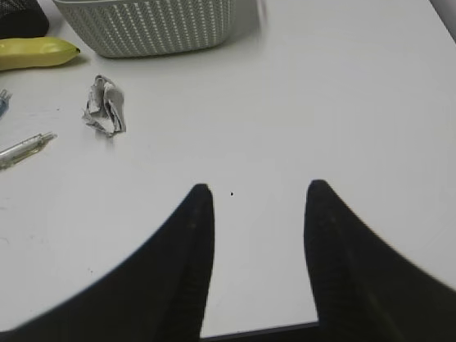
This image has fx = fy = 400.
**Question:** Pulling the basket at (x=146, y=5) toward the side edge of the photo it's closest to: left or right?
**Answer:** Left.

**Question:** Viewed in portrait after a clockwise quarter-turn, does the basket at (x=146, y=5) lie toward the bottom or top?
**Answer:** Top.

